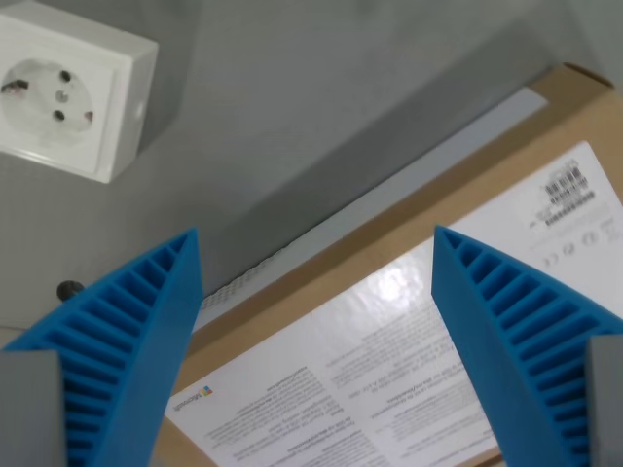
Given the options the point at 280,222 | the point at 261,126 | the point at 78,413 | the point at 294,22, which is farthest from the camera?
the point at 280,222

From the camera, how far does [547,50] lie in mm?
293

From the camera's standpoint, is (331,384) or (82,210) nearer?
(331,384)

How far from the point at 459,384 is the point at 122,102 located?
0.697 ft

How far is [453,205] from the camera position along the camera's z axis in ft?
0.865

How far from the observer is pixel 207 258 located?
0.342 m

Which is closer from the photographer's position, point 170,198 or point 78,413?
point 78,413

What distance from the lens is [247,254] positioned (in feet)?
1.119

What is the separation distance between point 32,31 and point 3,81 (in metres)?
0.025

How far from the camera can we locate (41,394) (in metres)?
0.088

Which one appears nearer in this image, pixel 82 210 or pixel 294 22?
pixel 294 22

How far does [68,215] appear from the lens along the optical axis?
1.078ft

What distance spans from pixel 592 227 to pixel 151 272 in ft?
0.694

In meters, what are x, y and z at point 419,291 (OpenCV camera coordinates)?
(0.050, 0.021, 0.282)

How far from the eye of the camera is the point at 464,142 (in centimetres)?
29.4

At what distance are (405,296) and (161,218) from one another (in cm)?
14.3

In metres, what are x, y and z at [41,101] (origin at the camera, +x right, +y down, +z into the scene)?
(-0.123, -0.065, 0.269)

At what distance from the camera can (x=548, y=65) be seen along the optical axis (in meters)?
0.296

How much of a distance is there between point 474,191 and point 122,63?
0.160 meters

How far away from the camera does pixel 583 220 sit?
266 millimetres

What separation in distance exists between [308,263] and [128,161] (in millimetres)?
104

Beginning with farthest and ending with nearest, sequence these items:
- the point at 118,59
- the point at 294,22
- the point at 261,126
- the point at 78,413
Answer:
the point at 261,126 → the point at 294,22 → the point at 118,59 → the point at 78,413

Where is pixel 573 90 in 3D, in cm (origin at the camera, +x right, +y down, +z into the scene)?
(11.4, -6.9, 26.2)
